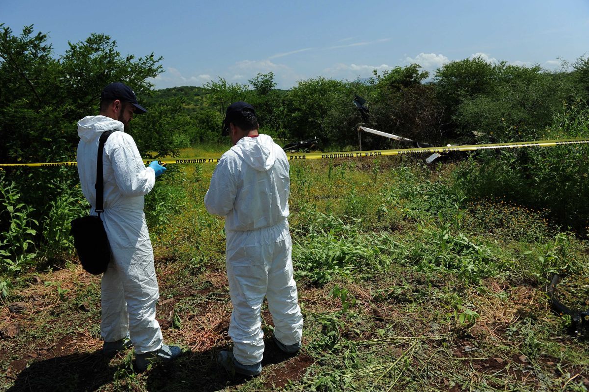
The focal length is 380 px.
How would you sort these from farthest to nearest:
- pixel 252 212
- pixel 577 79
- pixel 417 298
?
1. pixel 577 79
2. pixel 417 298
3. pixel 252 212

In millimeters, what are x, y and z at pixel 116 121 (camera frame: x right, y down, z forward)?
(-1251, -527, 2684)

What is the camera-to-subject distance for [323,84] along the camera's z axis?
60.9 ft

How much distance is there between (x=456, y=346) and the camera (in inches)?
116

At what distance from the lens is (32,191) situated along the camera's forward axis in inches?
190

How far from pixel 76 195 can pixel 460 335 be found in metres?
4.64

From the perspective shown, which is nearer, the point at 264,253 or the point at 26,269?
the point at 264,253

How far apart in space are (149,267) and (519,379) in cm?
267

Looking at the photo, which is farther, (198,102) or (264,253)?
(198,102)

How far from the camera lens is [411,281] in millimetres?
3873

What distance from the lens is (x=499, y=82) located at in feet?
47.3

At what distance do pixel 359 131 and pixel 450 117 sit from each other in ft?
10.3

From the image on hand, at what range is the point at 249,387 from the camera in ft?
8.65

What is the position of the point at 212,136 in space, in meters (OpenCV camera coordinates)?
(-4.01, -2.90, 18.72)

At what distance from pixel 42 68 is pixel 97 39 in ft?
3.05

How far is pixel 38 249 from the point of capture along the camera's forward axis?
4.83 metres

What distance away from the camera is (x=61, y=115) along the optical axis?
4.95m

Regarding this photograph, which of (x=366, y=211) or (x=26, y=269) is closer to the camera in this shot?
(x=26, y=269)

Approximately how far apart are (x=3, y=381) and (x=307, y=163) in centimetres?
851

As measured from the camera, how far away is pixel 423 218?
551cm

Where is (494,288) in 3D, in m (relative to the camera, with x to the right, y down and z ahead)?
(1.91, 0.88, 3.64)

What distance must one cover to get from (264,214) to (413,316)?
5.68 feet

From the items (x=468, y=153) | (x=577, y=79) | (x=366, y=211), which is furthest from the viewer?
(x=577, y=79)
